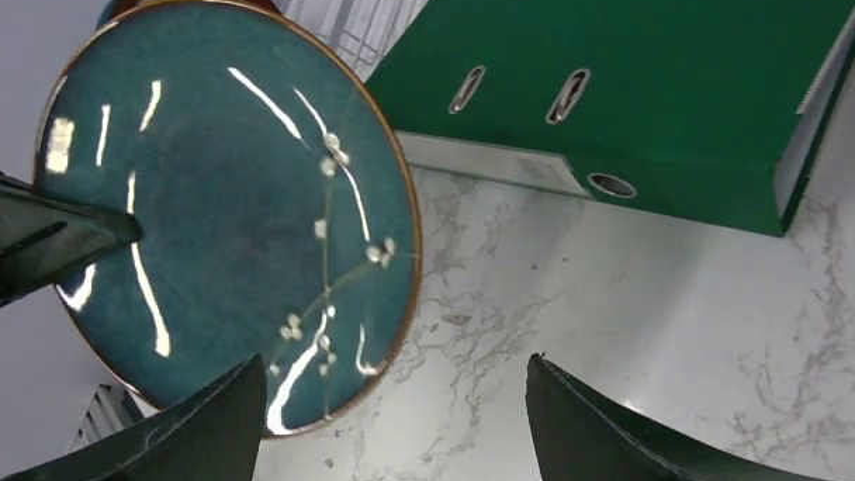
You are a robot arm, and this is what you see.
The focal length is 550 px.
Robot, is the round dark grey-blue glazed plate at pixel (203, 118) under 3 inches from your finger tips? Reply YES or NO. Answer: NO
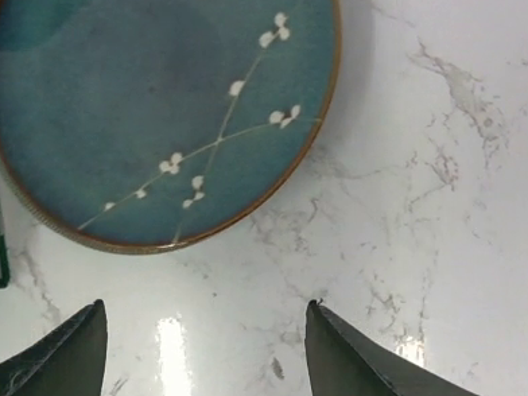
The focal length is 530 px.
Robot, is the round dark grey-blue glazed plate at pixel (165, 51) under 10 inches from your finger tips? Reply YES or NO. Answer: YES
